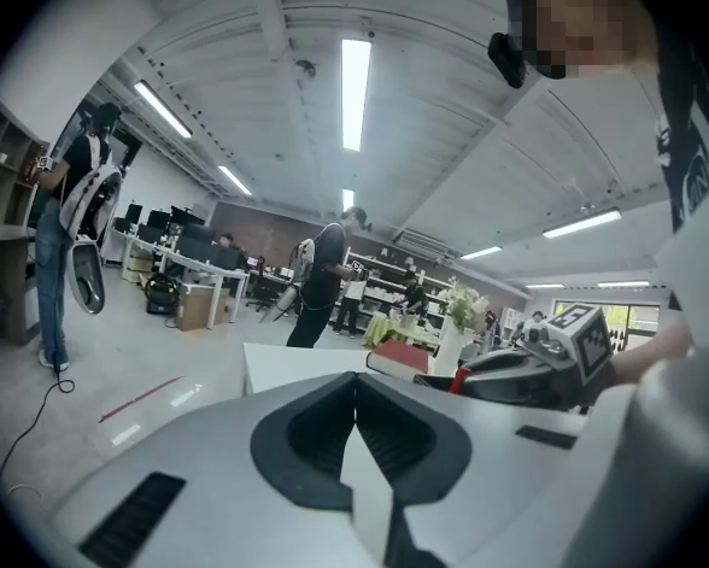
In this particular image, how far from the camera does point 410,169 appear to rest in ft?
7.77

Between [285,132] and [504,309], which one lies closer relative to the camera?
[285,132]

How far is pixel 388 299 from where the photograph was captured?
4369mm

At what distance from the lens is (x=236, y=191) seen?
4.00m

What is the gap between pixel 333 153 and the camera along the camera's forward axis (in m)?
2.44

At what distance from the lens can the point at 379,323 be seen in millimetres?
3195

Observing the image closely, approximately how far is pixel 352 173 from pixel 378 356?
3156 millimetres

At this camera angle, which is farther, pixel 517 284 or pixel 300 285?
pixel 517 284

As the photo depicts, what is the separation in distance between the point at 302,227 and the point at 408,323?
3719 millimetres

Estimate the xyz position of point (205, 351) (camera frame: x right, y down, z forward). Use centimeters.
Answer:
(-144.5, 65.7, 141.3)

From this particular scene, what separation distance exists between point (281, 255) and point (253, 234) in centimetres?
98.0

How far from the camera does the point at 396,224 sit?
4.34 meters

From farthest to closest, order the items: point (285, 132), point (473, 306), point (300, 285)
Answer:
point (285, 132) → point (300, 285) → point (473, 306)

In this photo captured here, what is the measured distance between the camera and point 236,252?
7.068 ft

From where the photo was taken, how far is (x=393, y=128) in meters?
1.72

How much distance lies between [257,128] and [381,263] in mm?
3691

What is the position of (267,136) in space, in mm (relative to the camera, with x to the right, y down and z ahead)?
(-1352, -2304, 2219)
